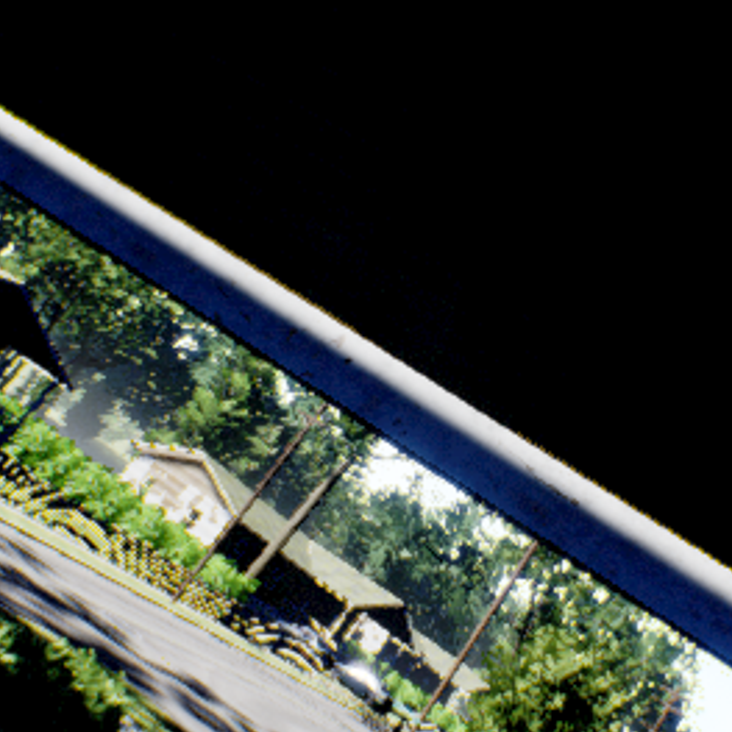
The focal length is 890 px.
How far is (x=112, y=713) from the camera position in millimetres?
13263

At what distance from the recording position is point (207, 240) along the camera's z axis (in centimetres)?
418

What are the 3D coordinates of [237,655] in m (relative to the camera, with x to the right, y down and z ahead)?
(-4.70, 11.16, 34.47)

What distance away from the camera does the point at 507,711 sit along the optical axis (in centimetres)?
2604

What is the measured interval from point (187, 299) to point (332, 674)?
5606 centimetres

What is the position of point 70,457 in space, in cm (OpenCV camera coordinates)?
(-1545, 508, 4954)

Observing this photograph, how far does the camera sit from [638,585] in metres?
3.32

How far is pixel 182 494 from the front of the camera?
60.6 metres

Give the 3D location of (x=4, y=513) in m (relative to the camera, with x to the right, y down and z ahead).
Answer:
(-10.56, 4.48, 27.69)

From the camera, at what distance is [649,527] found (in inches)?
134

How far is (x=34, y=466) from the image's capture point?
1976 inches

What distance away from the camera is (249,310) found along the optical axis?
4012 mm

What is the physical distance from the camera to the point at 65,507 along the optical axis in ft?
107
